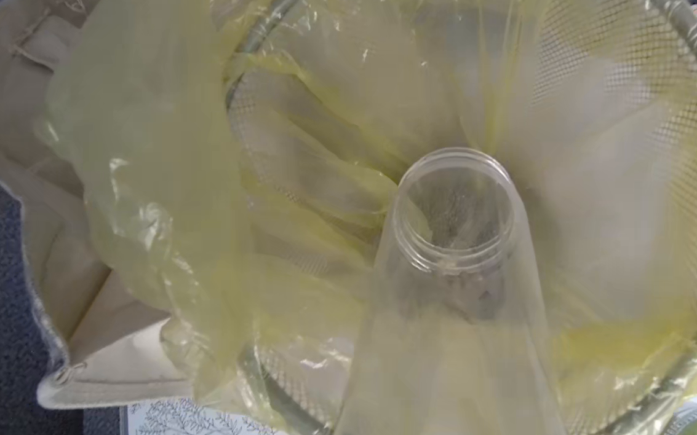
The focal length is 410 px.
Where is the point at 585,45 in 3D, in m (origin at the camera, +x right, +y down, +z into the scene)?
(0.125, -0.086, 0.201)

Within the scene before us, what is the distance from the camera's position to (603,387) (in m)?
0.141

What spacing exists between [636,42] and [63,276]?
0.958 feet

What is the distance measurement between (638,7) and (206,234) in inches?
7.72

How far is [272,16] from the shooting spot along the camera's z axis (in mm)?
201

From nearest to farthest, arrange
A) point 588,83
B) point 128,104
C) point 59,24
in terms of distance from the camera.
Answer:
point 128,104
point 588,83
point 59,24

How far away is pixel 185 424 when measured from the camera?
0.467 m

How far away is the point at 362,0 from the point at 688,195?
0.585ft

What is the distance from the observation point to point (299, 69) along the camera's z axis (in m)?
0.222

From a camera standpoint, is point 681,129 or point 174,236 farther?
point 681,129

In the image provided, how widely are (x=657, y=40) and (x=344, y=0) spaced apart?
14.7 centimetres

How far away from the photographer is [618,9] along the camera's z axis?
17.4cm

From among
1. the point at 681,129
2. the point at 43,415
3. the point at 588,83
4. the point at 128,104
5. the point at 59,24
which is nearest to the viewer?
the point at 128,104

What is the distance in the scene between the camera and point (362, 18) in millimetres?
220

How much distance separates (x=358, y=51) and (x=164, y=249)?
15.0 centimetres

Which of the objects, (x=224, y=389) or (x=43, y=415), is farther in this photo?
(x=43, y=415)

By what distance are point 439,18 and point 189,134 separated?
0.155 m

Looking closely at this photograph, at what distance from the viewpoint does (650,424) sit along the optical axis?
0.123 meters

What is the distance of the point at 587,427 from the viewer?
0.136 metres

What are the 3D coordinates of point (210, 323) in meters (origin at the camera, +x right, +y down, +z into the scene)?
(-0.041, 0.032, 0.144)

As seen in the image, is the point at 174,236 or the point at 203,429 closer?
the point at 174,236

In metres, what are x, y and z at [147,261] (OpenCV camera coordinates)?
(-0.054, 0.012, 0.132)

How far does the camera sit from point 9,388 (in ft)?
1.433
